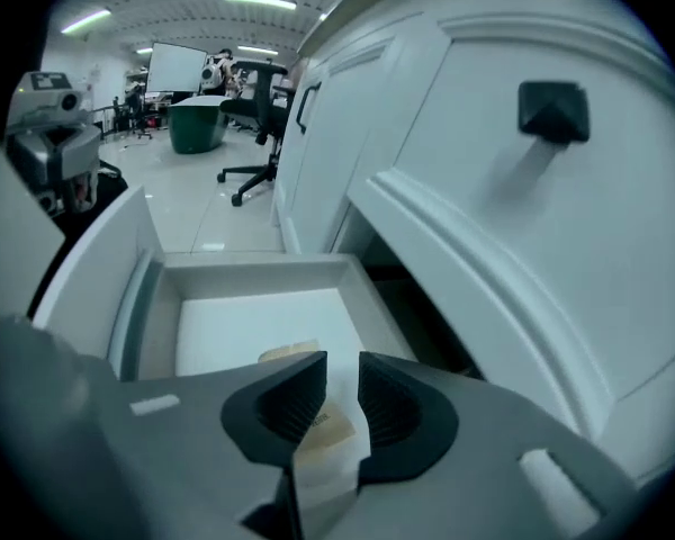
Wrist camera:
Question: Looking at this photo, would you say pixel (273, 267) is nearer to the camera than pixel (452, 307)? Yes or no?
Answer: no

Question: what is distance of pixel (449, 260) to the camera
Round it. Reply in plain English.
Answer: The camera is 3 in from pixel (449, 260).

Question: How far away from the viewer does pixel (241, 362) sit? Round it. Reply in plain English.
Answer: It's about 6 in away.

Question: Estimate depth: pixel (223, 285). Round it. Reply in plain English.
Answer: 7 in or so.

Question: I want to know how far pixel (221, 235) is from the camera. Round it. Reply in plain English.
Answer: 26 in.

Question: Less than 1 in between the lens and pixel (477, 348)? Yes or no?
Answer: no

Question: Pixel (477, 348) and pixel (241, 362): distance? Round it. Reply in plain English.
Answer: About 8 in.

